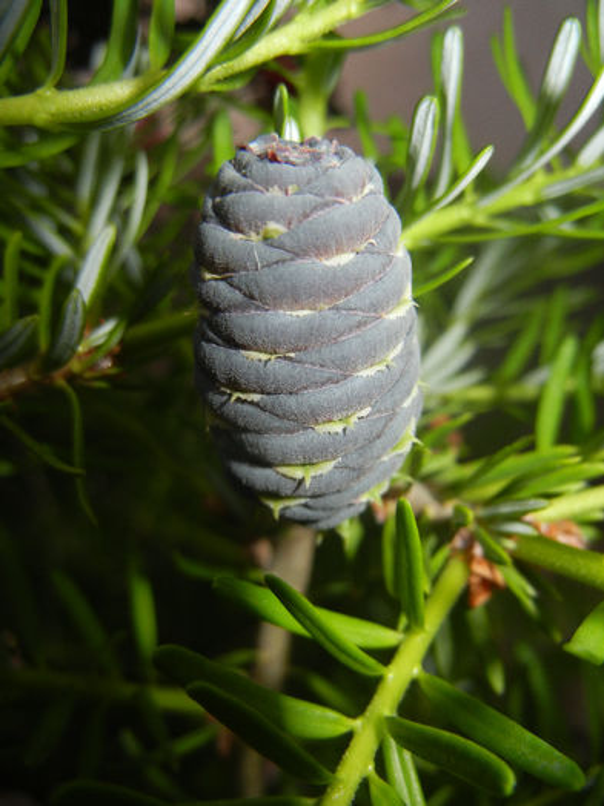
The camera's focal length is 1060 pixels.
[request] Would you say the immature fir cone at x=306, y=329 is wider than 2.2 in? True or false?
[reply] False
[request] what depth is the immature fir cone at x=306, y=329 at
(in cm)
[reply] I'd say 12.4 cm.
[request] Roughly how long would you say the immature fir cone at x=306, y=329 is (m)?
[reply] 0.046 m.
